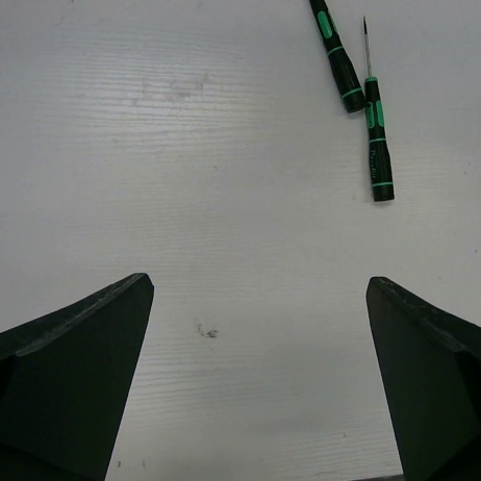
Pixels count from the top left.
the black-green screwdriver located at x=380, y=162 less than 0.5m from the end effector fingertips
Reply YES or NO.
YES
